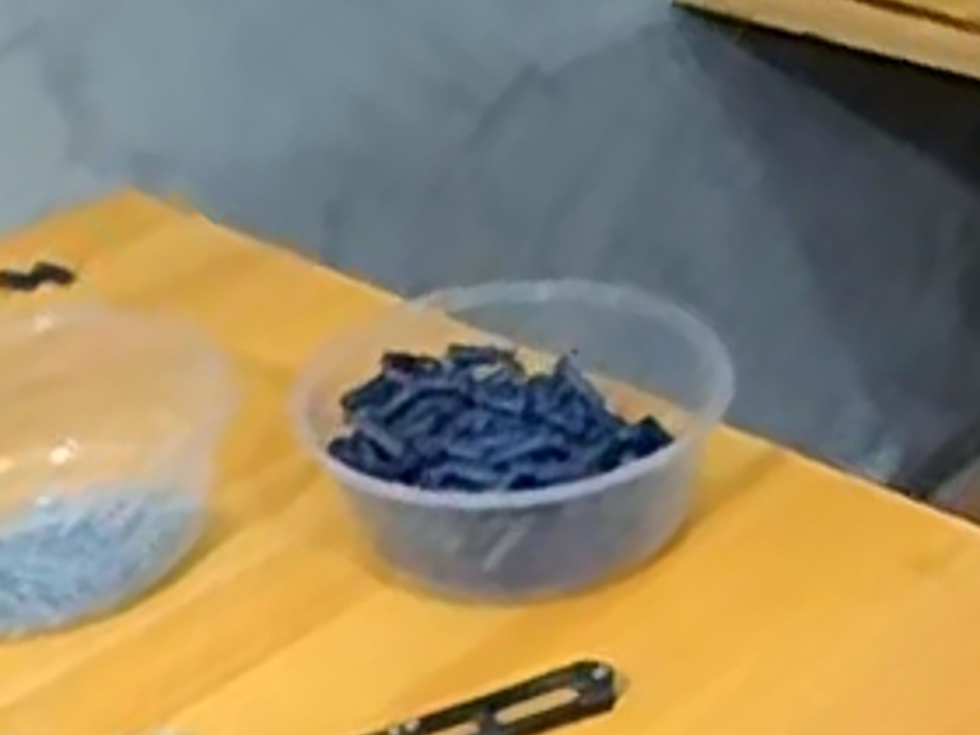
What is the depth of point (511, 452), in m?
0.691
